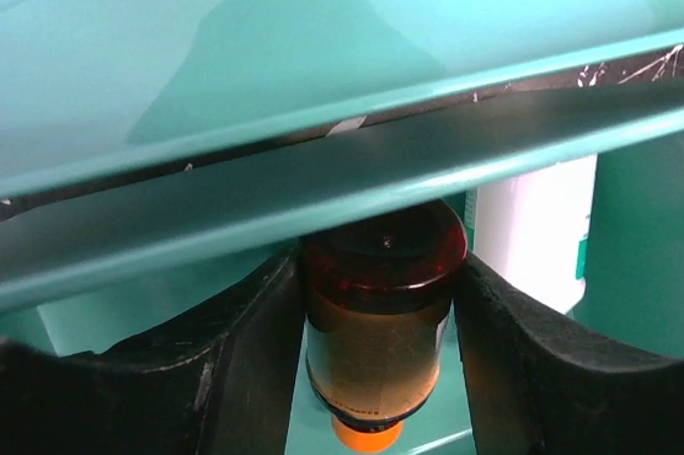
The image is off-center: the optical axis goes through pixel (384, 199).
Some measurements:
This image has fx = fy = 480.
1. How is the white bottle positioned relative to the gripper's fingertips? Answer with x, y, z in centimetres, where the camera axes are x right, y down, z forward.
(4.9, -1.2, 0.6)
